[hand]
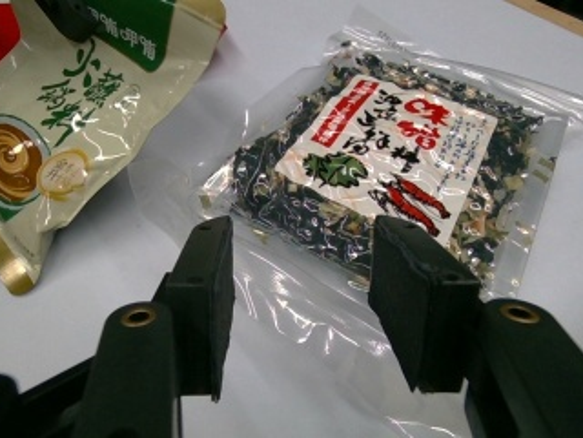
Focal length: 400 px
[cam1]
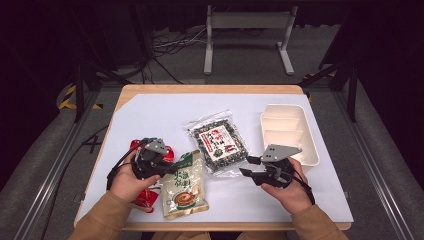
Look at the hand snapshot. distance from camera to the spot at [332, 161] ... 9 inches.
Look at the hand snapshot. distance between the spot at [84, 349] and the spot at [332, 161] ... 6 inches.
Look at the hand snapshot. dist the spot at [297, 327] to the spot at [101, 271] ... 4 inches.
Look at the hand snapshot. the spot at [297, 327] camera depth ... 7 inches.
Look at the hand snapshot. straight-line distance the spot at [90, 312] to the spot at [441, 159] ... 8 inches.
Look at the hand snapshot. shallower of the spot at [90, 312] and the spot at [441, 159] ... The spot at [90, 312].
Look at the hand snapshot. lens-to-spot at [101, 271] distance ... 8 inches.
